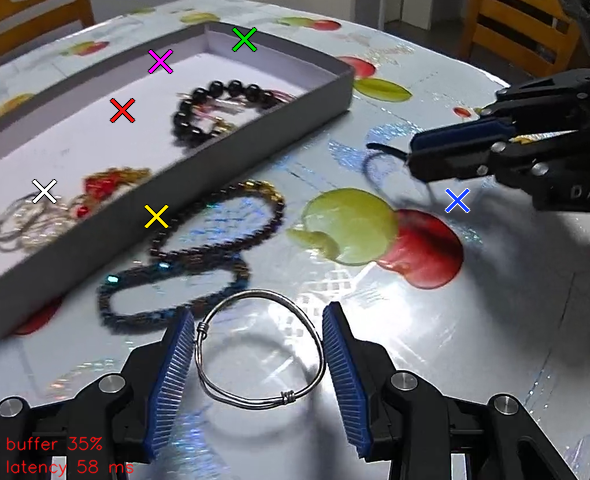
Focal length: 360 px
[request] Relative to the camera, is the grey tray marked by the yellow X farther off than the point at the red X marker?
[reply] Nope.
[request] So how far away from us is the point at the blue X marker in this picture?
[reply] ~20.6 cm.
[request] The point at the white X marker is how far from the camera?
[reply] ~19.3 cm.
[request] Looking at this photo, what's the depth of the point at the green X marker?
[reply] ~30.0 cm.
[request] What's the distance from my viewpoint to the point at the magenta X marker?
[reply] ~30.4 cm.
